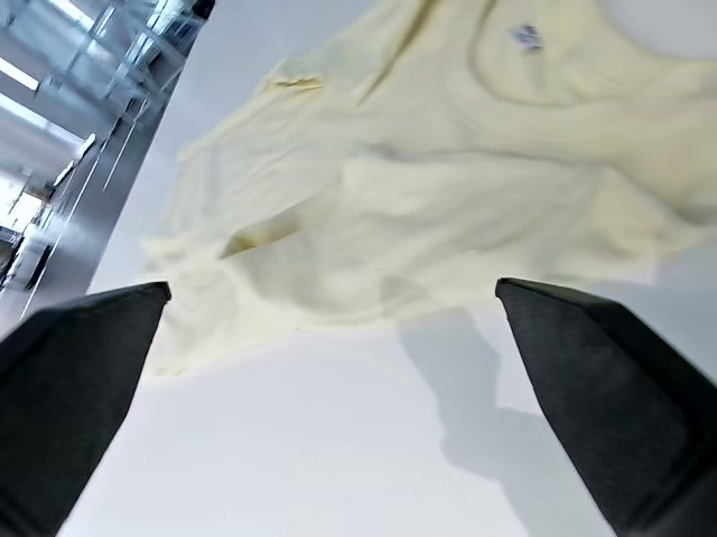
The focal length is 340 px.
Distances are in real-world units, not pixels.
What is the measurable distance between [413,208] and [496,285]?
3.83 inches

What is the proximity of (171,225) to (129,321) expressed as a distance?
0.456m

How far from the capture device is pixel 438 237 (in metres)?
0.167

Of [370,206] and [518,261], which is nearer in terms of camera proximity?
[518,261]

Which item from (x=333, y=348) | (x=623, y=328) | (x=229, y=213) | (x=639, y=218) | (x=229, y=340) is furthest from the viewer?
(x=229, y=213)

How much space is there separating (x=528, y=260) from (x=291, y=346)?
0.458 feet

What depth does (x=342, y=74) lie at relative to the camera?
0.313 metres

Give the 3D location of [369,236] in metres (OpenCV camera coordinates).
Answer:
(0.007, -0.027, 0.199)

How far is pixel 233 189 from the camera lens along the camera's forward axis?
1.255ft

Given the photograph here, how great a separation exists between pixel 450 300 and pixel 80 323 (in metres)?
0.129

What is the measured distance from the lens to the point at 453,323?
0.483ft

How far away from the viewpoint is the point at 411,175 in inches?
7.62

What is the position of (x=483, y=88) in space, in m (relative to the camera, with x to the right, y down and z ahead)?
(0.070, -0.107, 0.188)

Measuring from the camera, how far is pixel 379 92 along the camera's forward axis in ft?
0.859

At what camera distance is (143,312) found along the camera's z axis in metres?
0.087

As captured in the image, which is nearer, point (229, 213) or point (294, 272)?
point (294, 272)

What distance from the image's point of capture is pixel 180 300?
13.94 inches

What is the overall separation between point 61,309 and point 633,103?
7.56 inches

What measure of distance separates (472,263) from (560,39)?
124 mm

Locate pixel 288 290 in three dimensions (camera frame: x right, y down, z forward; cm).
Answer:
(-4.5, 0.5, 22.0)

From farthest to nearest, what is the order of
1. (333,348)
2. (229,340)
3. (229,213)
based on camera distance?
1. (229,213)
2. (229,340)
3. (333,348)

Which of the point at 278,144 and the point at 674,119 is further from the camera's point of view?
the point at 278,144

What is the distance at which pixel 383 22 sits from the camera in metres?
0.292
